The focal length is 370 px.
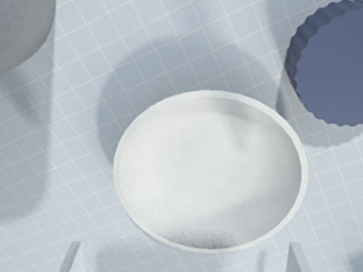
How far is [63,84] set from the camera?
18.6cm

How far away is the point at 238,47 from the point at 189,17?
2.6 cm

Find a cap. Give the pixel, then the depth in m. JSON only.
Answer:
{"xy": [353, 61], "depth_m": 0.148}

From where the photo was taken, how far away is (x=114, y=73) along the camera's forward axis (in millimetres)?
181

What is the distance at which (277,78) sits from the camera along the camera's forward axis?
6.95 inches

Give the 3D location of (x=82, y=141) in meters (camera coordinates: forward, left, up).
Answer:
(0.200, 0.053, -0.003)

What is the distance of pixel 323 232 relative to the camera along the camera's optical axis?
21.5 centimetres

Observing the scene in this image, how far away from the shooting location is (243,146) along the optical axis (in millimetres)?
189

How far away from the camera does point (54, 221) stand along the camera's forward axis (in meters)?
0.23

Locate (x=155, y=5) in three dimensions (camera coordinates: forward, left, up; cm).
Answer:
(16.6, 1.1, 5.7)

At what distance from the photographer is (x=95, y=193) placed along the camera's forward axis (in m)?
0.21

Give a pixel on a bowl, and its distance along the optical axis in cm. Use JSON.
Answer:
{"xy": [210, 171], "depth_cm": 19.8}

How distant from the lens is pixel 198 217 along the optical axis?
0.685 ft

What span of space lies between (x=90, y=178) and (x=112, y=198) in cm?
1.7
